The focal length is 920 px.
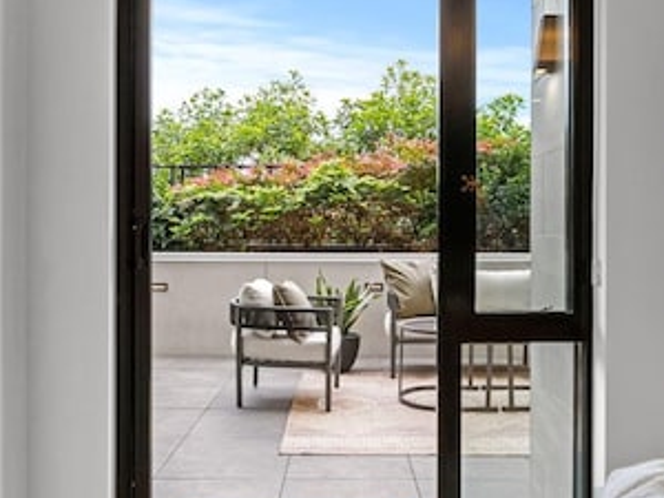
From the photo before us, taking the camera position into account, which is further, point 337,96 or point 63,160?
point 337,96

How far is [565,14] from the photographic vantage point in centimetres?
274

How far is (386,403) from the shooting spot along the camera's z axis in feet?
19.3

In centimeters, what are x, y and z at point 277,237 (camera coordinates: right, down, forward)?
(-50, -11, 852)

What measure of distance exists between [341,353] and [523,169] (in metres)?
3.98

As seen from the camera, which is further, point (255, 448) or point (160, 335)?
point (160, 335)

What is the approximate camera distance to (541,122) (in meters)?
2.78

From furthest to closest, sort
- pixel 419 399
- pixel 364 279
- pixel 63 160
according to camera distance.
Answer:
1. pixel 364 279
2. pixel 419 399
3. pixel 63 160

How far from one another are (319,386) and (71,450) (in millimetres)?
3907

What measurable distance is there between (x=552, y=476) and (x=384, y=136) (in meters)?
6.16

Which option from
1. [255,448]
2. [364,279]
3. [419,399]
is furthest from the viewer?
[364,279]

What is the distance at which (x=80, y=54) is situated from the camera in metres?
2.58

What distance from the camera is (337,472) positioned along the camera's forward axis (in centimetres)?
429

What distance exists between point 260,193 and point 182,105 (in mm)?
1167

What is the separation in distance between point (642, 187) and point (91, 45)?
1620 millimetres

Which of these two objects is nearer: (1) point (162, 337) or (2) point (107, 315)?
(2) point (107, 315)

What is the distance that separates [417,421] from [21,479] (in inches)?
123

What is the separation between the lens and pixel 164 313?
7.74m

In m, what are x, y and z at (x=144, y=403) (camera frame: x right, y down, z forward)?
(-0.56, 0.46, 2.77)

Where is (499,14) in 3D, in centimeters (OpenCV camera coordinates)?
(51, -71, 276)

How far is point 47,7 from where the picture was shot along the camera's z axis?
257cm

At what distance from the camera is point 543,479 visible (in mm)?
2808

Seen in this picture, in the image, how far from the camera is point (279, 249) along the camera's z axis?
328 inches
